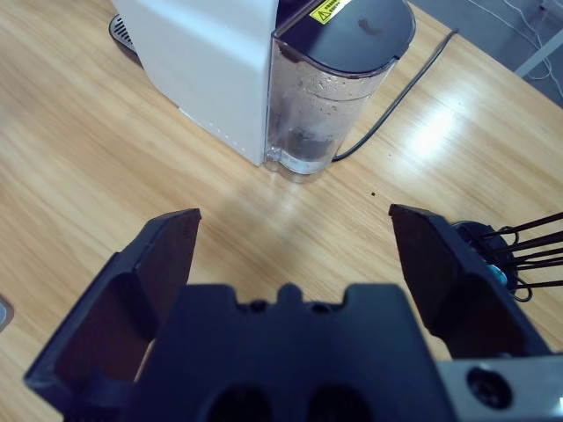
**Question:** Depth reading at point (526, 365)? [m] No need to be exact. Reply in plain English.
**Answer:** In camera coordinates, point (526, 365) has a depth of 0.05 m.

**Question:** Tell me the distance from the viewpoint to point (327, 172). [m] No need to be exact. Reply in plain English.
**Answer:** Looking through the camera, point (327, 172) is about 0.33 m away.

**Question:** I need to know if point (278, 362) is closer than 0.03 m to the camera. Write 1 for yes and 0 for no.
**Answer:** 0

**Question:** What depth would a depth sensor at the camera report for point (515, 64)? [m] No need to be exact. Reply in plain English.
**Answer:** Measured from the camera, point (515, 64) is 1.58 m away.

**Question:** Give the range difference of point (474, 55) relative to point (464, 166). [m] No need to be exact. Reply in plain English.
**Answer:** In this image, point (474, 55) is behind point (464, 166) by roughly 0.07 m.

